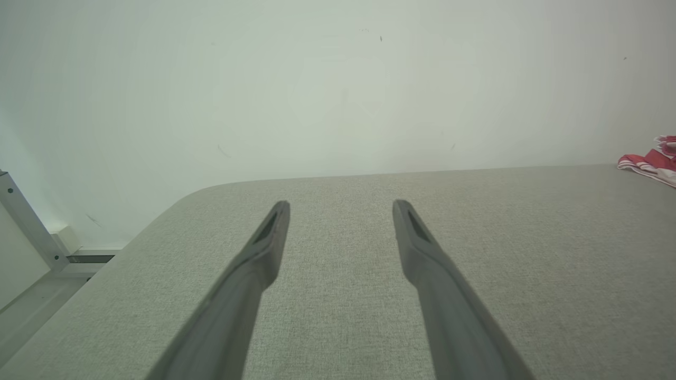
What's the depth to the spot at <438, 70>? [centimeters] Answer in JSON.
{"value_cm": 57.7}

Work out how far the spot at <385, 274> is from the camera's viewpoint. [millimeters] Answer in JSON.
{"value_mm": 269}

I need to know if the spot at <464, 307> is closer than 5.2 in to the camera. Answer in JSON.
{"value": true}

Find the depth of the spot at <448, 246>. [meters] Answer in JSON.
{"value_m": 0.294}

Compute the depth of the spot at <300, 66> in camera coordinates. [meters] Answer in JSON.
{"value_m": 0.579}

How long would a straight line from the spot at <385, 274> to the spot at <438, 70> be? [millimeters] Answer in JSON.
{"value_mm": 517}

